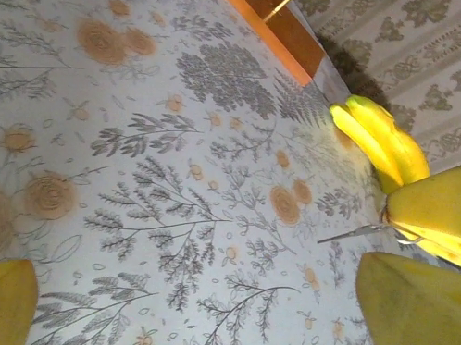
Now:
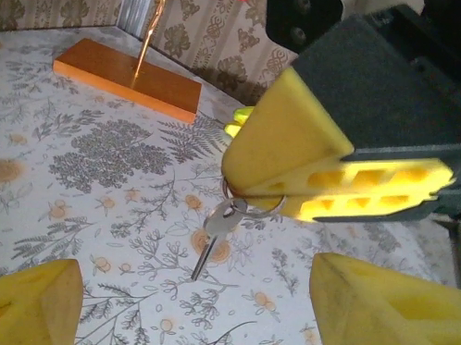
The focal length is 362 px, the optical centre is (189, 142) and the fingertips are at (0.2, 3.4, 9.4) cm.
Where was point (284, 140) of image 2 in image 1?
out of view
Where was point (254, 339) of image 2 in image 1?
[294, 306]
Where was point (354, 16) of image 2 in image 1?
out of view
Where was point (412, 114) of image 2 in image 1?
out of view
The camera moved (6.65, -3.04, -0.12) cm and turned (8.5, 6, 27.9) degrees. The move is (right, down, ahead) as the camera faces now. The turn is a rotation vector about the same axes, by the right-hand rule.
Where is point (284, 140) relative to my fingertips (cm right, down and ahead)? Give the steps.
Match in image 1: out of view, so can't triangulate
Depth ≈ 10.6 cm
Right of the camera = (x − centre x) × depth / focal length = (284 − 189) × 10.6 / 362 = 2.8 cm
Down from the camera = (y − centre y) × depth / focal length = (140 − 142) × 10.6 / 362 = -0.1 cm
Offset = (right, down, depth) − fingertips = (2.8, -0.1, 10.6) − (0.2, 3.4, 9.4) = (2.6, -3.5, 1.2) cm
Between the fingers? no
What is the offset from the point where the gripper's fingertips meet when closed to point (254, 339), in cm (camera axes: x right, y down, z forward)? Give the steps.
Match in image 1: (294, 306)
Lens distortion: small
With the camera's turn undone = (294, 306) rotated by (-8.5, -6, -27.9) degrees = (340, 302)
Disparity in x = 340 − 254 = 86 px
Pixels from centre = 340 − 189 = 151 px
Depth = (focal length × move right − pixels from centre × move ahead) / disparity = (362 × 6.65 − 151 × (-0.12)) / 86 = (2407.3 − (-18.12)) / 86 = 2425.42 / 86 = 28.2 cm
Right of the camera ≈ 5.1 cm
Down from the camera ≈ 15.6 cm
Offset = (right, down, depth) − fingertips = (5.1, 15.6, 28.2) − (0.2, 3.4, 9.4) = (4.9, 12.2, 18.8) cm
Between the fingers? no
